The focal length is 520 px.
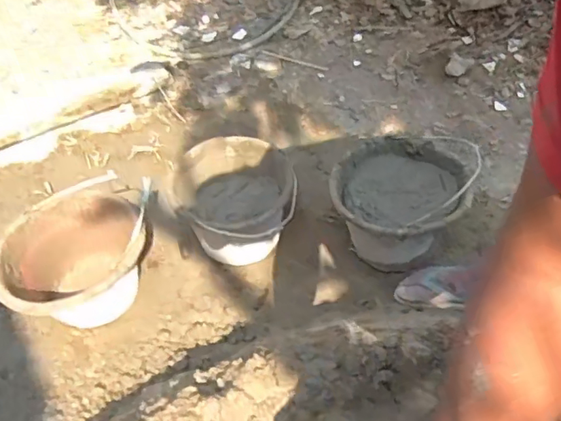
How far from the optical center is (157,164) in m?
1.57

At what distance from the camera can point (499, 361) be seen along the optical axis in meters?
0.33

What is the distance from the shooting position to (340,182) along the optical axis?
3.905ft

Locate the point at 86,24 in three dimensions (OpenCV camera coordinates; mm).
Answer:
(-789, -768, 2225)

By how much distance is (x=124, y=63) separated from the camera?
1985 millimetres

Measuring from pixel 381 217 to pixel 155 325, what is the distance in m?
0.56

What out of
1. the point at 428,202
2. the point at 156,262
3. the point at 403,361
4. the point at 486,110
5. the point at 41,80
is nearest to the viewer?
the point at 403,361

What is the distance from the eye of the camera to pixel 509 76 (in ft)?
5.53

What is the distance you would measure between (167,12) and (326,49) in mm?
747

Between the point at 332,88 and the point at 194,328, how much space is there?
94.1 cm

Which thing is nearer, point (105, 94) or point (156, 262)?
point (156, 262)

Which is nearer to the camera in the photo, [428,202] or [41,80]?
[428,202]

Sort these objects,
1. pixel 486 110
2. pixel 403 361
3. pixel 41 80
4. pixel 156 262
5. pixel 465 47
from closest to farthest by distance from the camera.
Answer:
pixel 403 361
pixel 156 262
pixel 486 110
pixel 465 47
pixel 41 80

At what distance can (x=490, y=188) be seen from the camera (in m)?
1.37

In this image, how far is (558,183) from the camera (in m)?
0.27

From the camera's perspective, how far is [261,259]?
127.6 centimetres

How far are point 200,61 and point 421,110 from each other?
2.845ft

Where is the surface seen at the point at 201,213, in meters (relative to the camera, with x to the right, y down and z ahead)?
(-0.187, 0.004, 1.302)

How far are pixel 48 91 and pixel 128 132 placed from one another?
1.483 ft

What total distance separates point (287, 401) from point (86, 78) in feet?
4.97

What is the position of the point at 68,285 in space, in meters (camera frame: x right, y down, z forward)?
(-0.492, 0.173, 1.313)

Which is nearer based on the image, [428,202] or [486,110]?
[428,202]

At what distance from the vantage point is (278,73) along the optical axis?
1851 millimetres
